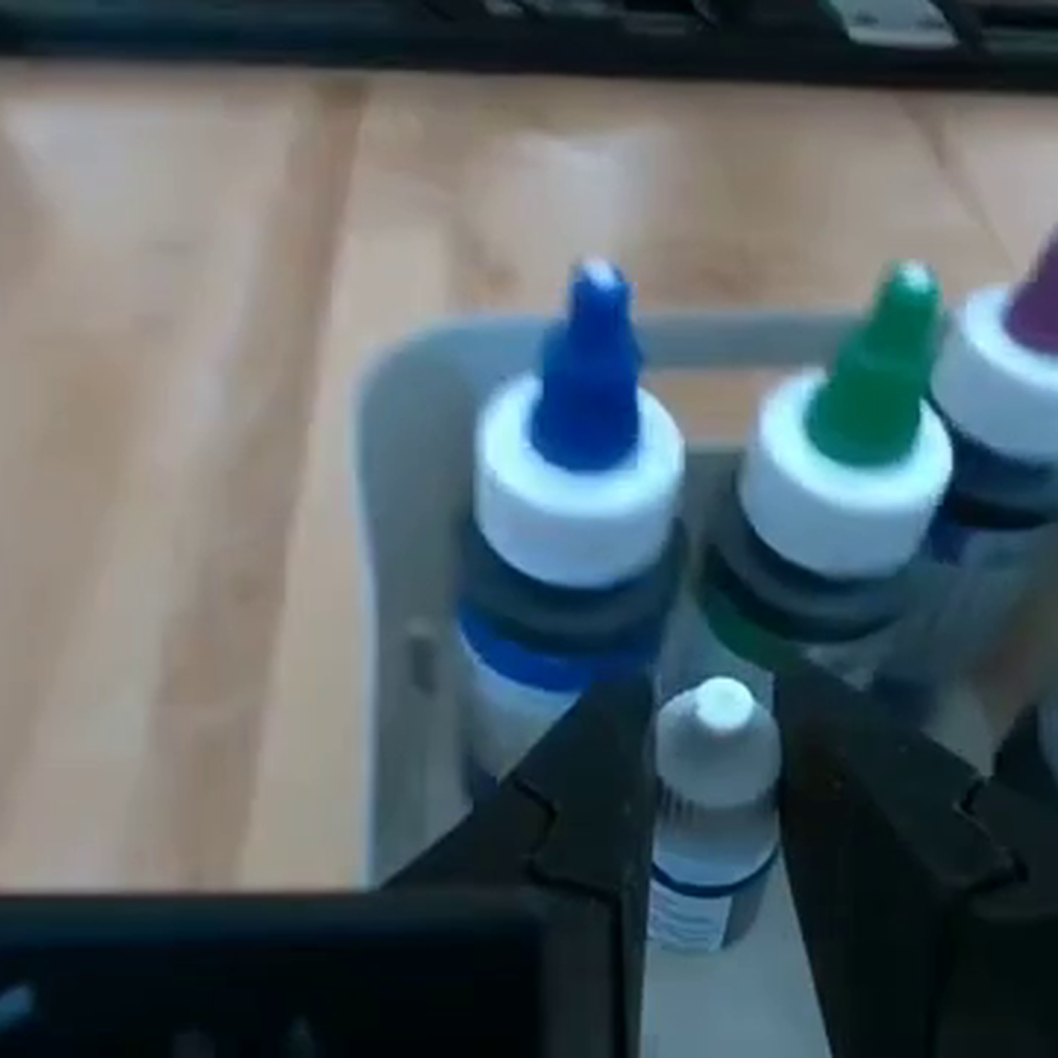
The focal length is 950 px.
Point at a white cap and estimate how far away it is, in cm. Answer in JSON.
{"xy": [577, 527], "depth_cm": 11.8}
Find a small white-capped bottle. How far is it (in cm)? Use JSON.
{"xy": [715, 736], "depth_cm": 9.5}
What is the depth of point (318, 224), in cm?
32.5
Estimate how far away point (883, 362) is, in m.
0.12
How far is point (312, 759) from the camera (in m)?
0.20
